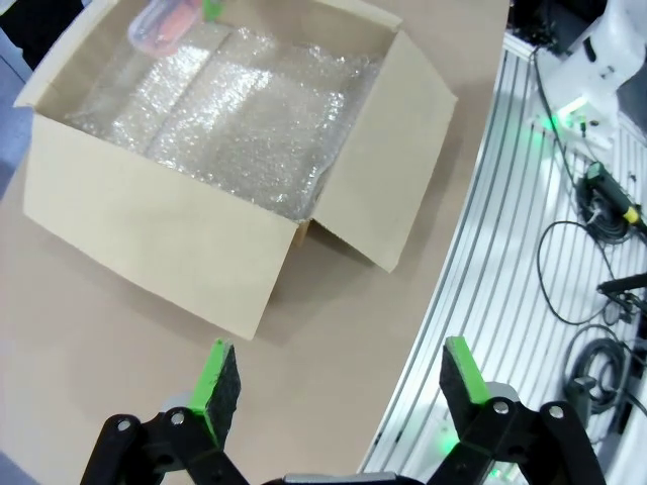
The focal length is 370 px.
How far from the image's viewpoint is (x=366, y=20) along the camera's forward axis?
1.198ft

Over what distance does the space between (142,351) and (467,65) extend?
0.581m

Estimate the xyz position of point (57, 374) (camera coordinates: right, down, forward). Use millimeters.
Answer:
(-332, 158, 352)

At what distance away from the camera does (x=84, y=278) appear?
1.236 ft

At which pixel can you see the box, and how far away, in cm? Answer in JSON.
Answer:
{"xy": [152, 243], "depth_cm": 33.1}

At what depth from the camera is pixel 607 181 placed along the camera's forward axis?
1.890ft

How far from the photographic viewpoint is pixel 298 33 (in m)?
0.423

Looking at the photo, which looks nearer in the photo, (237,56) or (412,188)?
(412,188)

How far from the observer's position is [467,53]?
474 millimetres

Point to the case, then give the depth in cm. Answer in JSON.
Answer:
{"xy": [162, 25], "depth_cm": 30.2}

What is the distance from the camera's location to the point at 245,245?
318mm

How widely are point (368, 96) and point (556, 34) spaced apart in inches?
43.35

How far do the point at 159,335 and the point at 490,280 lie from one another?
0.506 metres

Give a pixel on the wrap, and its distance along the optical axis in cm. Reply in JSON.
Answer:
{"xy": [233, 112], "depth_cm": 42.1}

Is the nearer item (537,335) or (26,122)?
(537,335)

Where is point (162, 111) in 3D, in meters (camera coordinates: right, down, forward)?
(-0.206, -0.174, 0.416)

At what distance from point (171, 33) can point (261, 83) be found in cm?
14.7

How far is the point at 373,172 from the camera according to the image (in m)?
0.337

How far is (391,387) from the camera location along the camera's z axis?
385 millimetres
